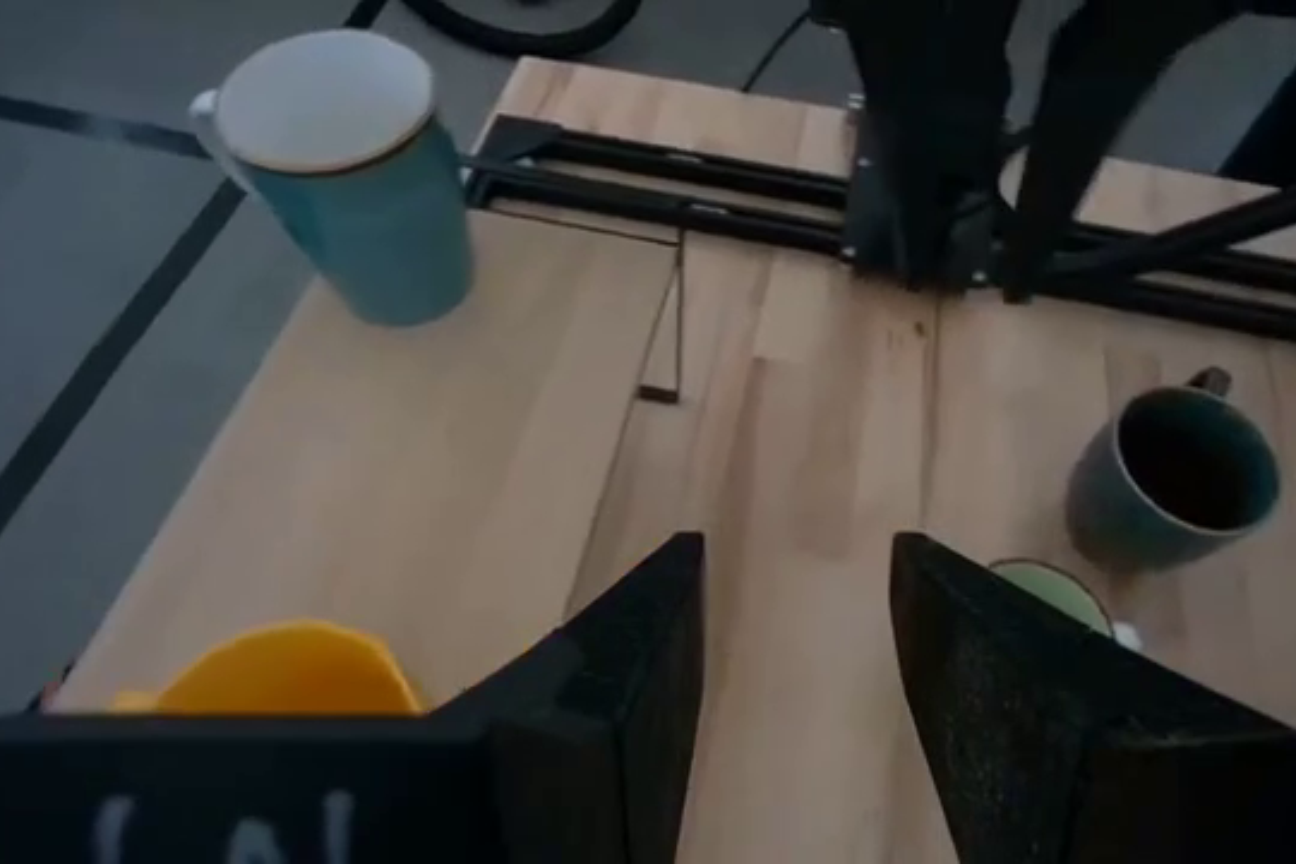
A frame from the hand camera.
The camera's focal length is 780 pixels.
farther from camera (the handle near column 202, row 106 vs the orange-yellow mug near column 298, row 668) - The handle
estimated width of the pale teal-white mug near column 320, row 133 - 89 mm
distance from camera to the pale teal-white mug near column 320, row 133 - 324 mm
